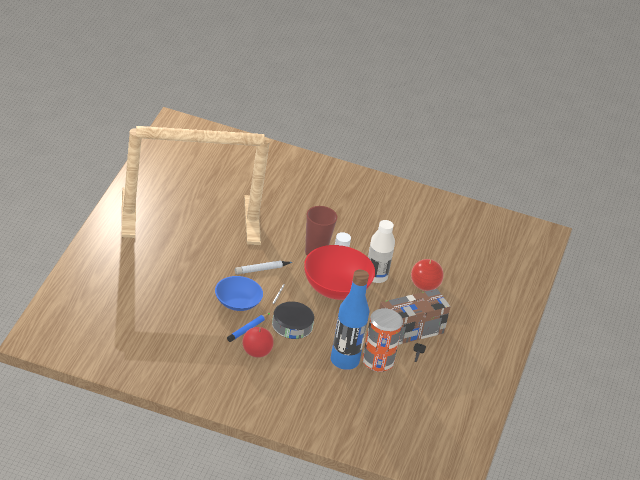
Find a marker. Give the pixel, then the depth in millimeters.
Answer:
(261, 267), 4111 millimeters

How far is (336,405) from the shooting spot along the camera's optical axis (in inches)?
151.05

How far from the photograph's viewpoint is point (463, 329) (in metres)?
4.061

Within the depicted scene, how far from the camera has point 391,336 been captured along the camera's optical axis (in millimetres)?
3862

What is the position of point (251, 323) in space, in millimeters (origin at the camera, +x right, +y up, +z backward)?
(-141, -172, -3969)

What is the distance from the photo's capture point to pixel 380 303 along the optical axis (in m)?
3.978

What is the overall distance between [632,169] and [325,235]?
2.172m

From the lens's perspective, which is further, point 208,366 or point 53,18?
point 53,18

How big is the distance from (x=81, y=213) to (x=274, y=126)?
0.754 metres

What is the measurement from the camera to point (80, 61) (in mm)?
6112

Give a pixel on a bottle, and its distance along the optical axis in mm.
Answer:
(382, 250), 4082 mm

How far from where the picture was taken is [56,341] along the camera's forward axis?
3.872 meters

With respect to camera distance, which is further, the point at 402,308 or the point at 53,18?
the point at 53,18

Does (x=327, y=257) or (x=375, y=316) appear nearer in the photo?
(x=375, y=316)

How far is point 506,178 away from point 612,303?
1.977 feet

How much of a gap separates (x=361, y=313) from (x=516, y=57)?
279.4 cm

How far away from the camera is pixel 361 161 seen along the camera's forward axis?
5903 millimetres

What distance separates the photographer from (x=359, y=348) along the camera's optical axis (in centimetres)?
389.5

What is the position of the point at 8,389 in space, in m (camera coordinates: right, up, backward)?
(-0.801, -0.385, -4.960)
